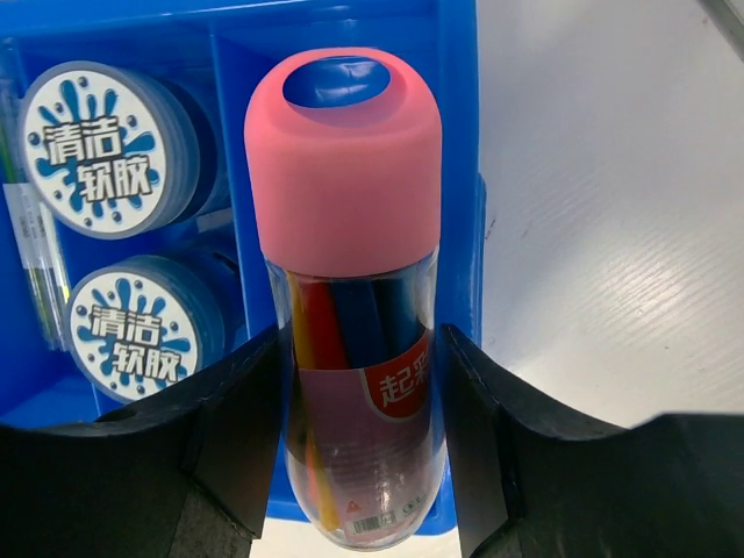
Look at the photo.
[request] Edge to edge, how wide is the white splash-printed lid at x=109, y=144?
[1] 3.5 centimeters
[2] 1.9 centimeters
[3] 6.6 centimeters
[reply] 3
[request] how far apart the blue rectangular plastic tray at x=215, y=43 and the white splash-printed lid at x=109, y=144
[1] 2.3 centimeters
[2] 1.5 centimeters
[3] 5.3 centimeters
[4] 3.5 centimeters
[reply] 3
